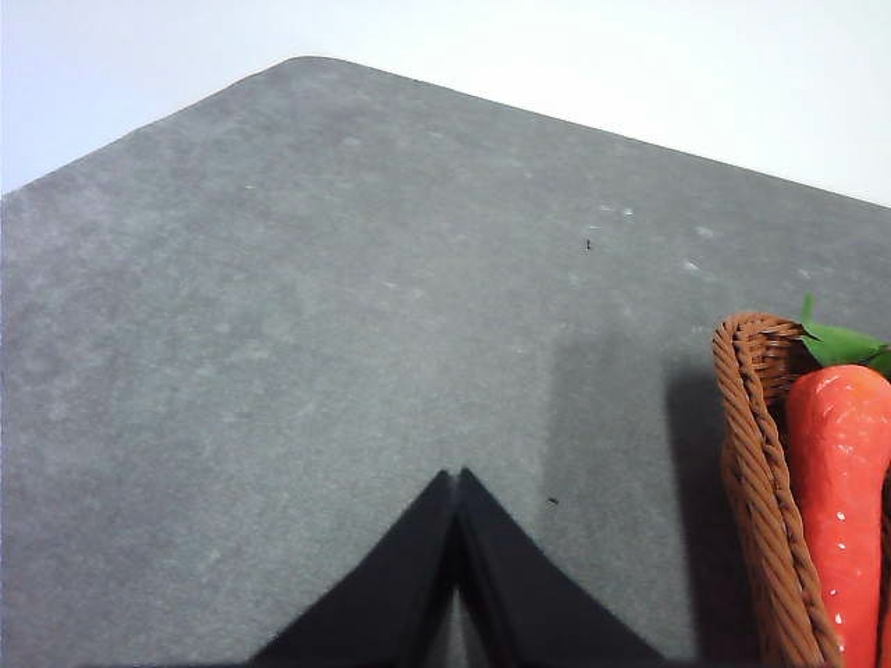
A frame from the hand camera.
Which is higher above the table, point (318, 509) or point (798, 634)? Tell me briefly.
Point (798, 634) is higher.
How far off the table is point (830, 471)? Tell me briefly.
It's 5.4cm up.
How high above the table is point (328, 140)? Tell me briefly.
Its height is 0.0cm.
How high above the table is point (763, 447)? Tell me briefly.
It's 6.7cm up.
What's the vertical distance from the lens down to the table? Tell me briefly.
It's 21.4cm up.
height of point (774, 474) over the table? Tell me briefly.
Its height is 6.7cm.
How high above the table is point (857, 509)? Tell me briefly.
Its height is 5.0cm.
